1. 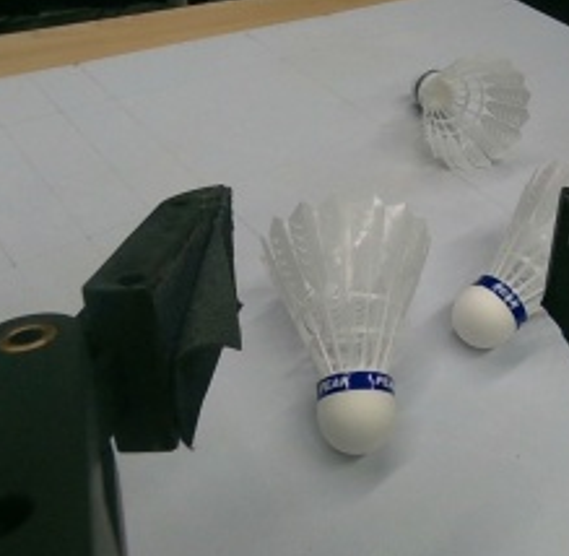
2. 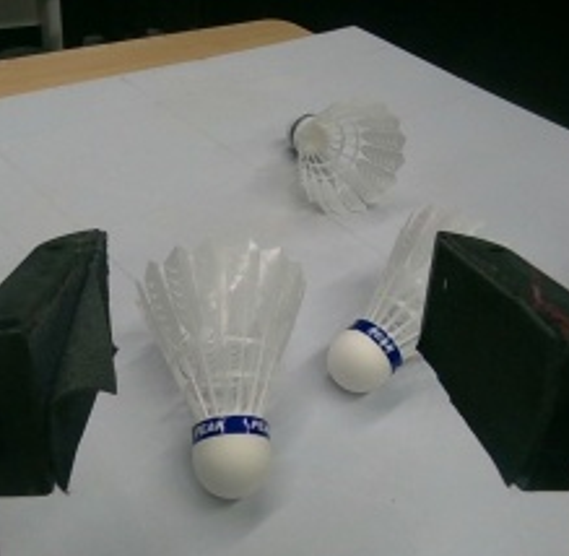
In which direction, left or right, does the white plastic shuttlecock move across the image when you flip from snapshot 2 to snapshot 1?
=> right
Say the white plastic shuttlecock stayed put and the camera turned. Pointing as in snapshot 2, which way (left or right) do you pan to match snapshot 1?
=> left
